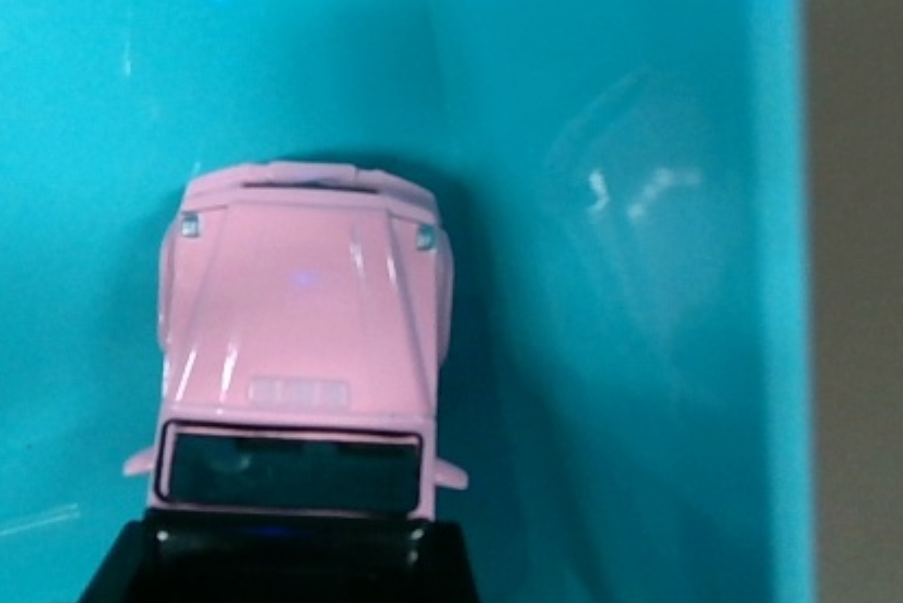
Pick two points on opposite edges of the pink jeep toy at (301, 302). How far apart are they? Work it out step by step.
True span ≈ 5.8 cm
Edges: (294, 513), (306, 163)
Span in the image = sqrt((306 - 294)^2 + (513 - 163)^2) = 350 px
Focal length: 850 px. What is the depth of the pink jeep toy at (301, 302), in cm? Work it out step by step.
Distance = focal length * true span / span in the image = 850 * 5.8 / 350 = 14.1 cm
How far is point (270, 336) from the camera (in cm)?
12.8
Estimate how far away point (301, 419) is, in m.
0.126
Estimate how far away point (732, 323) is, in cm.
12.6
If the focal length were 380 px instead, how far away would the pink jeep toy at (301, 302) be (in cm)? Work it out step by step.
Distance = focal length * true span / span in the image = 380 * 5.8 / 350 = 6.3 cm
